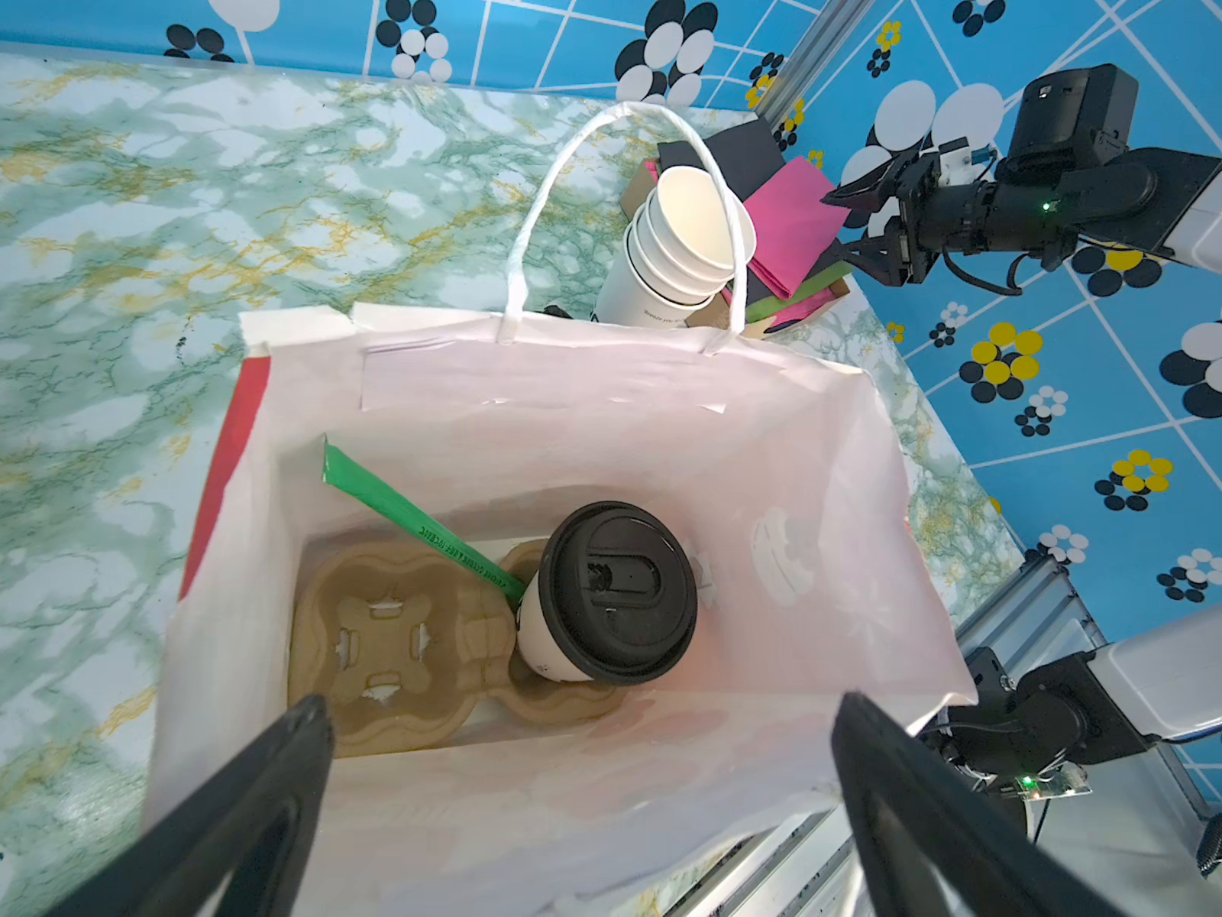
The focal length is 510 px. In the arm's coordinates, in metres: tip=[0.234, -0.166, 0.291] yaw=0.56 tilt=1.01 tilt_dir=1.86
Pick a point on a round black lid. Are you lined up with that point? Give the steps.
Round black lid: pixel (615, 587)
Going straight down, the gripper lands at: (409, 719)
Error right in the image ≈ 0.078 m
Error up in the image ≈ 0.054 m
Image right, in the arm's axes = (cos(yaw), sin(yaw)) = (cos(0.56), sin(0.56)) = (0.847, 0.531)
Image up, in the arm's axes = (-sin(yaw), cos(yaw)) = (-0.531, 0.847)
Move = error right × image right + error up × image up = 0.078 × (0.847, 0.531) + 0.054 × (-0.531, 0.847) = (0.037, 0.087) m
New position = tip + move = (0.234, -0.166) + (0.037, 0.087) = (0.271, -0.079) m
Length of the move = √(0.037² + 0.087²) = 0.095 m
Lined up (within 0.02 m)? 0.095 ≥ 0.02, so no
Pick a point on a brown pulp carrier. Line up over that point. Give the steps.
Brown pulp carrier: pixel (394, 635)
Going straight down, the gripper lands at: (409, 719)
Error right in the image ≈ -0.011 m
Error up in the image ≈ 0.044 m
Image right, in the arm's axes = (cos(yaw), sin(yaw)) = (cos(0.56), sin(0.56)) = (0.847, 0.531)
Image up, in the arm's axes = (-sin(yaw), cos(yaw)) = (-0.531, 0.847)
Move = error right × image right + error up × image up = -0.011 × (0.847, 0.531) + 0.044 × (-0.531, 0.847) = (-0.033, 0.031) m
New position = tip + move = (0.234, -0.166) + (-0.033, 0.031) = (0.201, -0.135) m
Length of the move = √((-0.033)² + 0.031²) = 0.045 m
Lined up already (within 0.02 m)? 0.045 ≥ 0.02, so no
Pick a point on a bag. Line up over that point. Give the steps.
Bag: pixel (608, 398)
Going straight down, the gripper lands at: (409, 719)
Error right in the image ≈ 0.038 m
Error up in the image ≈ 0.104 m
Image right, in the arm's axes = (cos(yaw), sin(yaw)) = (cos(0.56), sin(0.56)) = (0.847, 0.531)
Image up, in the arm's axes = (-sin(yaw), cos(yaw)) = (-0.531, 0.847)
Move = error right × image right + error up × image up = 0.038 × (0.847, 0.531) + 0.104 × (-0.531, 0.847) = (-0.023, 0.108) m
New position = tip + move = (0.234, -0.166) + (-0.023, 0.108) = (0.211, -0.058) m
Length of the move = √((-0.023)² + 0.108²) = 0.110 m
Lined up already (within 0.02 m)? 0.110 ≥ 0.02, so no
